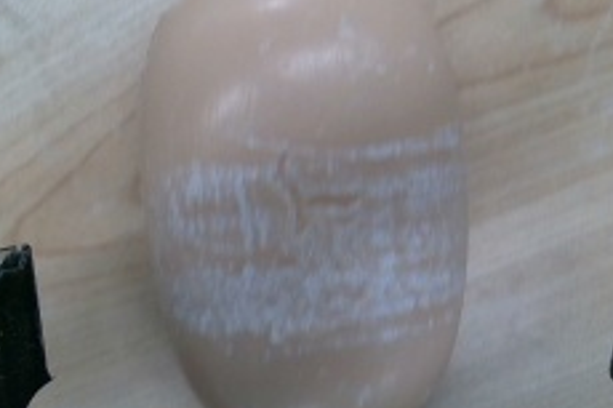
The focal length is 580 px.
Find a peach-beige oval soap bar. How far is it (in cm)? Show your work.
Pixel: (302, 169)
Edge pixels: (148, 215), (461, 184)
Size in pixels = √((461 − 148)² + (215 − 184)²) = 315 px
True size ≈ 5.4 cm
Depth = focal length × true size ÷ size in pixels = 580 × 5.4 ÷ 315 = 9.9 cm
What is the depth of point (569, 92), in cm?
11.5
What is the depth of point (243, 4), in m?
0.094
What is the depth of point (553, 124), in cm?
11.7
